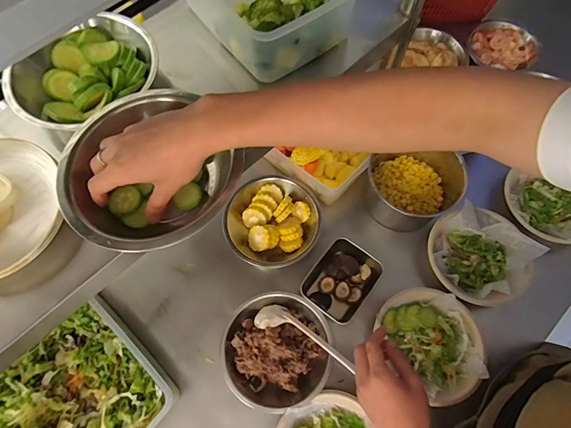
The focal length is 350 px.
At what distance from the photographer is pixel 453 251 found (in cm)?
67.5

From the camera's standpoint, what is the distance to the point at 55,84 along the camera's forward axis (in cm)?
46.2

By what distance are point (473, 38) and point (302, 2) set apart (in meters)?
0.573

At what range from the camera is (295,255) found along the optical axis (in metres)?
0.683

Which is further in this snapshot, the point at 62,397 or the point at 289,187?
the point at 289,187

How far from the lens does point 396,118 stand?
29.9 cm

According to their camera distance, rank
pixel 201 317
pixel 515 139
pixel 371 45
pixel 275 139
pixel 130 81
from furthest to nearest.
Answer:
pixel 201 317
pixel 371 45
pixel 130 81
pixel 275 139
pixel 515 139

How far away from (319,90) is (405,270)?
23.51 inches

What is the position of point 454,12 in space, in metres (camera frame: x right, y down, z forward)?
(0.420, -0.503, 0.883)

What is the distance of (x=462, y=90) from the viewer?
286mm

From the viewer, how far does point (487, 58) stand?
847mm

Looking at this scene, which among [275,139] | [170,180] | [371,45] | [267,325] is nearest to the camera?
[275,139]

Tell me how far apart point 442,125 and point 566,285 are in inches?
23.26

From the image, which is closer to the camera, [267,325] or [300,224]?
[267,325]

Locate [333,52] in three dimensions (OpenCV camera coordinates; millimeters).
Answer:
(69, -235, 518)

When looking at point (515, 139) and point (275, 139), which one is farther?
point (275, 139)

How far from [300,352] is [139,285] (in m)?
0.316

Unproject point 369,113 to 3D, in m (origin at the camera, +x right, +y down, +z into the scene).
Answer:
(0.072, -0.085, 0.301)

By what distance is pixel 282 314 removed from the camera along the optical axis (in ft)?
1.967

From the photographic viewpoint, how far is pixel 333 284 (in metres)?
0.664

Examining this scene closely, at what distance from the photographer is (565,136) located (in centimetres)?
23.8

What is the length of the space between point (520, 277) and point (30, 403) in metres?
0.815

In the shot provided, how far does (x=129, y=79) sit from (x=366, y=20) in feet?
1.174
